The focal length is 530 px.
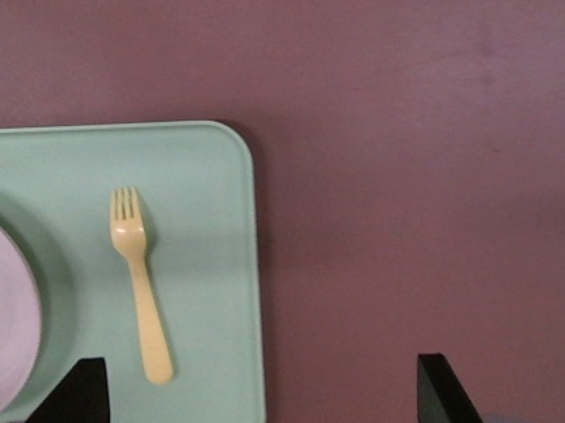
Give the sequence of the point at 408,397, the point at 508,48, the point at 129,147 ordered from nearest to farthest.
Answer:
1. the point at 508,48
2. the point at 129,147
3. the point at 408,397

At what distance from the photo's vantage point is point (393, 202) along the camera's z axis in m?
0.389

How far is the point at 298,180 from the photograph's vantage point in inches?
15.42

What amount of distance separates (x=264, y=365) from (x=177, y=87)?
0.226m

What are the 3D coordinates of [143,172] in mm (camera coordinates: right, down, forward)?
(-104, -30, 397)

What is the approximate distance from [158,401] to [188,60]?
0.271m

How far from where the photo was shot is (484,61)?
1.187 feet

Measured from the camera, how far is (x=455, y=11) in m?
0.356

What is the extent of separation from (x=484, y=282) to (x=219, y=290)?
0.661ft

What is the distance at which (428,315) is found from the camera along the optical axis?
406mm

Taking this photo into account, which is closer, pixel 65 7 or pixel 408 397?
pixel 65 7

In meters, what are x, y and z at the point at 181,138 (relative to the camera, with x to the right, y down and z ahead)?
(-0.075, -0.054, 0.389)

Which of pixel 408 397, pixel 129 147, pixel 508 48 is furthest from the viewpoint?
pixel 408 397

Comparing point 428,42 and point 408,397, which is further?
point 408,397

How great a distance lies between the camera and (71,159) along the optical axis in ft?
1.310

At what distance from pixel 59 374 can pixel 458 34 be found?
0.406m

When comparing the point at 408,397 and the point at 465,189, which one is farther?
the point at 408,397

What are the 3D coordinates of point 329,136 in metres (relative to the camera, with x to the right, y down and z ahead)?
(0.034, -0.056, 0.383)

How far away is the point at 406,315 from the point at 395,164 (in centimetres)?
11.7

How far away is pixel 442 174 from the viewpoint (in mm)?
382

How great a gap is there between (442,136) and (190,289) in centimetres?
22.2

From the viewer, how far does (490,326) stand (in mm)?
403

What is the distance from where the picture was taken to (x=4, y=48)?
38.8 centimetres
